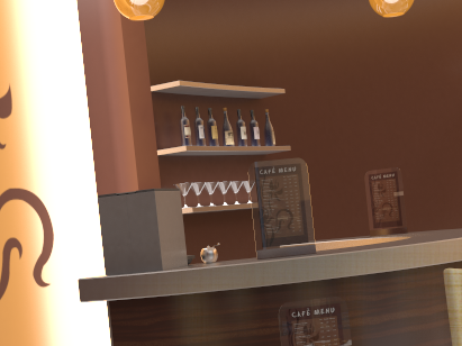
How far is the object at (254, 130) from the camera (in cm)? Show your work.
Endpoints: (254, 110), (255, 146)
True size ≈ 27.6 cm
Size in pixels = √((255 - 254)² + (146 - 110)²) = 36 px
Focal length ≈ 1000 px
Distance = focal length × true size / size in pixels = 1000 × 27.6 / 36 = 766.7 cm
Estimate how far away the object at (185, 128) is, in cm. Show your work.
Endpoints: (183, 106), (186, 146)
True size ≈ 28.4 cm
Size in pixels = √((186 - 183)² + (146 - 106)²) = 40 px
Distance = focal length × true size / size in pixels = 1000 × 28.4 / 40 = 710.0 cm
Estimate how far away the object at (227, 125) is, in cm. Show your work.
Endpoints: (226, 108), (229, 146)
True size ≈ 28.3 cm
Size in pixels = √((229 - 226)² + (146 - 108)²) = 38 px
Distance = focal length × true size / size in pixels = 1000 × 28.3 / 38 = 744.7 cm
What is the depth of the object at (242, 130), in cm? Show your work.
Endpoints: (240, 110), (242, 146)
True size ≈ 27.5 cm
Size in pixels = √((242 - 240)² + (146 - 110)²) = 36 px
Distance = focal length × true size / size in pixels = 1000 × 27.5 / 36 = 763.9 cm
